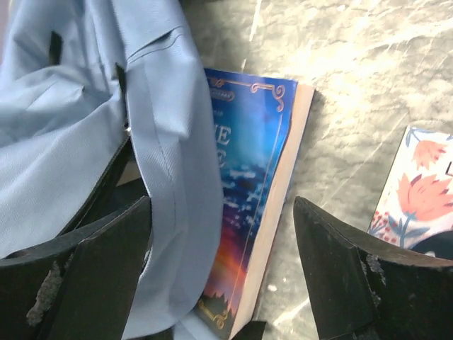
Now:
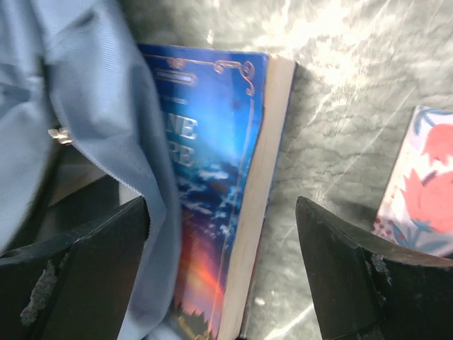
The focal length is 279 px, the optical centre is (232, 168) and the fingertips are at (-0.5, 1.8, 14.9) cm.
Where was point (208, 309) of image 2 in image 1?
[229, 290]
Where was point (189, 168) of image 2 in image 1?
[221, 168]
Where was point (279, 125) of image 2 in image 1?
[299, 137]
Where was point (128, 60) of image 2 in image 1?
[193, 74]
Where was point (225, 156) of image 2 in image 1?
[254, 159]
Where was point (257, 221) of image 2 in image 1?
[276, 215]
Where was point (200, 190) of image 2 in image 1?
[229, 187]
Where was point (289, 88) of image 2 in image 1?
[308, 109]
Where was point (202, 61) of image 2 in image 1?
[241, 83]
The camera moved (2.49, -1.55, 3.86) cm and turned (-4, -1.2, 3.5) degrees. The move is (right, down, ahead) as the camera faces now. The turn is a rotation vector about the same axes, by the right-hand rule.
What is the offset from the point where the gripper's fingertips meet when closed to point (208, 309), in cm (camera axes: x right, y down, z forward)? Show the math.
Match in image 1: (229, 290)
Lens distortion: small
Without the rotation = (229, 290) rotated by (4, 1.2, -3.5) degrees = (242, 267)
Disparity in y = 267 - 309 = -42 px
Pixels from centre = 267 - 168 = 99 px
Depth = (focal length * move down - pixels from centre * move ahead) / disparity = (279 * (-1.55) - 99 * 3.86) / (-42) = (-432.45 - 382.14) / (-42) = -814.59 / (-42) = 19.4 cm
Right of the camera = (x - centre x) * depth / focal length = (208 - 232) * 19.4 / 279 = -1.7 cm
Down from the camera = (y - centre y) * depth / focal length = (309 - 168) * 19.4 / 279 = 9.8 cm
From the fingertips = (right, down, depth) - fingertips = (-1.7, 9.8, 19.4) - (-0.5, 1.8, 14.9) = (-1.2, 8.0, 4.5) cm
If I closed now, would that point be between the fingertips? no
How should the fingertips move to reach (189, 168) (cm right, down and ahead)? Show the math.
Match in image 1: (221, 168)
Lens distortion: small
Without the rotation = (221, 168) rotated by (4, 1.2, -3.5) degrees = (226, 149)
Disparity in x = 226 - 189 = 37 px
Pixels from centre = 226 - 232 = -6 px
Depth = (focal length * move right - pixels from centre * move ahead) / disparity = (279 * 2.49 - (-6) * 3.86) / 37 = (694.71 - (-23.16)) / 37 = 717.87 / 37 = 19.4 cm
Right of the camera = (x - centre x) * depth / focal length = (189 - 232) * 19.4 / 279 = -3.0 cm
Down from the camera = (y - centre y) * depth / focal length = (168 - 168) * 19.4 / 279 = 0.0 cm
From the fingertips = (right, down, depth) - fingertips = (-3.0, 0.0, 19.4) - (-0.5, 1.8, 14.9) = (-2.5, -1.8, 4.5) cm
If I closed now, would that point be between the fingertips? no
